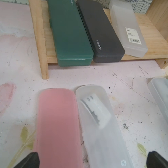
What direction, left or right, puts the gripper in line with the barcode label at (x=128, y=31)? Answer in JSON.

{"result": "right"}

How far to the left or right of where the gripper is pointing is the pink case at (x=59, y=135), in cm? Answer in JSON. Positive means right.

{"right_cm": -6.0}

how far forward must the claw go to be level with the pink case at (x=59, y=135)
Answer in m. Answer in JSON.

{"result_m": 0.089}

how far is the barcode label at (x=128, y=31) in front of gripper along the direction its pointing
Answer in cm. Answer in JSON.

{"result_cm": 26.6}

